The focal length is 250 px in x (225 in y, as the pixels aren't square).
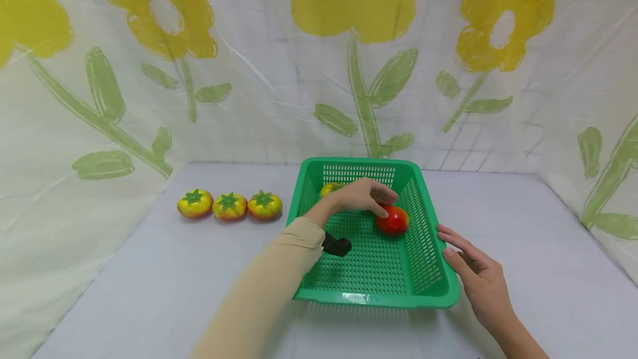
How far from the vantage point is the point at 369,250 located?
0.51 m

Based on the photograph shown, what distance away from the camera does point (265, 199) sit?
1.797ft

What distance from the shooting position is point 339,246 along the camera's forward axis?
403 millimetres

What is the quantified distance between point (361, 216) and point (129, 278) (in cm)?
50.3

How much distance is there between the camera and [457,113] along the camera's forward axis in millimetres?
559

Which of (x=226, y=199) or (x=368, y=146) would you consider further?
(x=368, y=146)

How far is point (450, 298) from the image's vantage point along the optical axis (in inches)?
13.41

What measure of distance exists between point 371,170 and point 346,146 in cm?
12.2

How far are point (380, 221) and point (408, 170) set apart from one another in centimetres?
14.9

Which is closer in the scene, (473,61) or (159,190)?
(473,61)

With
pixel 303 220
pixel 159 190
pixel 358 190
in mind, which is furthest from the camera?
pixel 159 190

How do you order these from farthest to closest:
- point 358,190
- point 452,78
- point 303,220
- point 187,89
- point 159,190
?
point 159,190
point 187,89
point 452,78
point 358,190
point 303,220

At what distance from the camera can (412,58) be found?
486 millimetres

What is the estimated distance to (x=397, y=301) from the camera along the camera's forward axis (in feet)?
1.12

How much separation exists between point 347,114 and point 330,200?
274 mm

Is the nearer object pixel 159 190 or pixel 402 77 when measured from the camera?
pixel 402 77

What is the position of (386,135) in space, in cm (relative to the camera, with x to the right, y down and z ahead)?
(16.9, -12.2, 61.6)

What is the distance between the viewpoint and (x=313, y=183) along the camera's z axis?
22.99 inches

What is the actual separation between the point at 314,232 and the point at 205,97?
44.2 cm

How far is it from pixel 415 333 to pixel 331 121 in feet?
1.63

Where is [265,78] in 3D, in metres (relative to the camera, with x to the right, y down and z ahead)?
(-0.116, -0.241, 0.542)

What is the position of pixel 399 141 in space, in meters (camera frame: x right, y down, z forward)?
(0.203, -0.107, 0.627)

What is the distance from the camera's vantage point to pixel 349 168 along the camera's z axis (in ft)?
1.91
